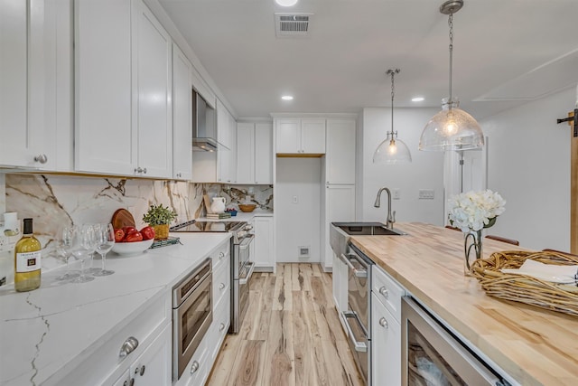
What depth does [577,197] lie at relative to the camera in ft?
9.98

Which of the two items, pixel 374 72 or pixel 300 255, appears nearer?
pixel 374 72

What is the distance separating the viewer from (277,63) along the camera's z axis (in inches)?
99.3

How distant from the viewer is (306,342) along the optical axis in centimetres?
235

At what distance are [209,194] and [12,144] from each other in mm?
3177

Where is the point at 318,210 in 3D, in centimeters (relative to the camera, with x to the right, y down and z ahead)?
(51, 30, 478)

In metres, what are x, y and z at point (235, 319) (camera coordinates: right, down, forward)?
(-0.48, 1.13, 2.48)

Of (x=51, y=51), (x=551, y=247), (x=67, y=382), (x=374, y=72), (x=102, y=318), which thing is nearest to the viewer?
(x=67, y=382)

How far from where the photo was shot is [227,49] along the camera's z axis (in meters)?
2.29

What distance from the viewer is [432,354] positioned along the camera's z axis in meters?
0.98

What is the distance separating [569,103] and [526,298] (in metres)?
3.66

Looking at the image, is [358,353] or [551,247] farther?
[551,247]

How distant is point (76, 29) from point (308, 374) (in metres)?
2.32

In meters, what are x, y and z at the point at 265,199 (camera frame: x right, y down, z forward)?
(-0.39, 0.11, 4.71)

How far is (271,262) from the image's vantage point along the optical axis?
4199 millimetres

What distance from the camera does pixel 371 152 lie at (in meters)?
3.92

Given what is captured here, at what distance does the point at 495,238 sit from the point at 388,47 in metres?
1.90

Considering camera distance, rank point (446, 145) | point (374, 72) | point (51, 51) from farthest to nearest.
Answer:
point (374, 72)
point (446, 145)
point (51, 51)

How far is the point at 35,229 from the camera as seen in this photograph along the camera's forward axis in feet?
4.05

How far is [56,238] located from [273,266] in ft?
10.3

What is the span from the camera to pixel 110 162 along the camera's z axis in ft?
4.25

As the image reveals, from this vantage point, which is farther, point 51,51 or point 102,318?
point 51,51

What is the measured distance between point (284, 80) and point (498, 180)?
366 cm
